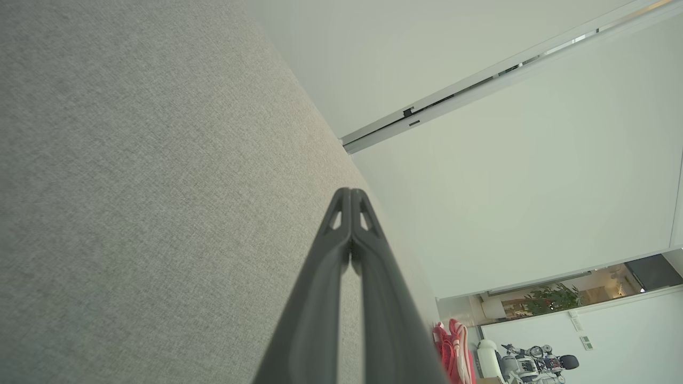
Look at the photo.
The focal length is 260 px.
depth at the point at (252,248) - 22.6 cm
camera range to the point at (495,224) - 104.2 cm
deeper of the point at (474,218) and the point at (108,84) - the point at (474,218)
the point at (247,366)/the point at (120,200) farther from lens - the point at (247,366)
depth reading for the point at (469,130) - 83.2 cm
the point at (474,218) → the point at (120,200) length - 111.3 cm
